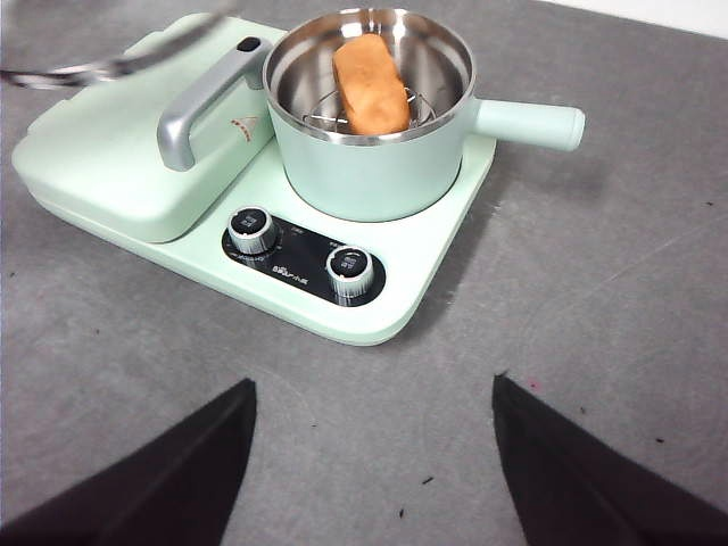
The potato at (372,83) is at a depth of 37.5 centimetres.
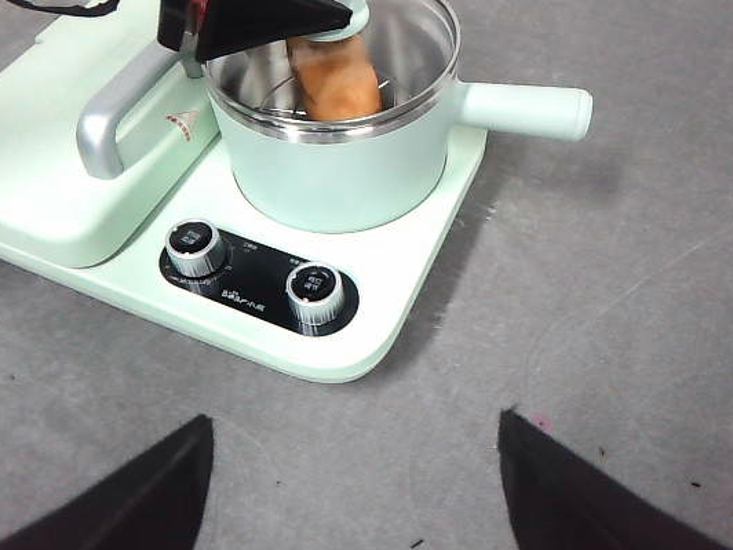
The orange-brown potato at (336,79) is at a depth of 37.9 centimetres.
